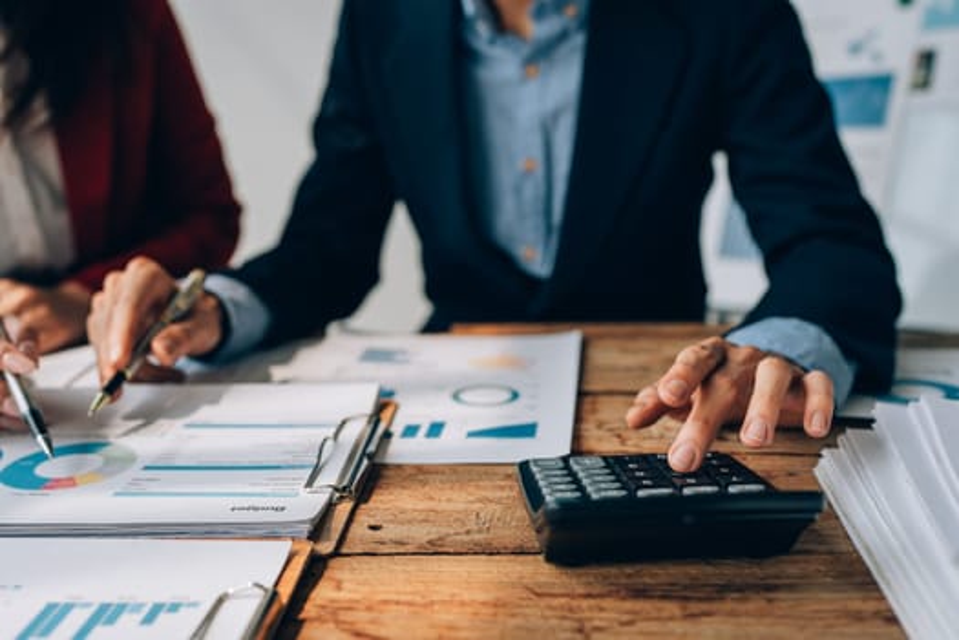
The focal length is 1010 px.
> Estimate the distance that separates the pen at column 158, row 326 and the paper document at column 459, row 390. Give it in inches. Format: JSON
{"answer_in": 8.2}
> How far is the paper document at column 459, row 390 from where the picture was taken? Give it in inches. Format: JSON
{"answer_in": 25.6}
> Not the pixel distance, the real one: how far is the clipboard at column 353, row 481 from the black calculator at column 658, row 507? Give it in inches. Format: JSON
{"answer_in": 6.4}
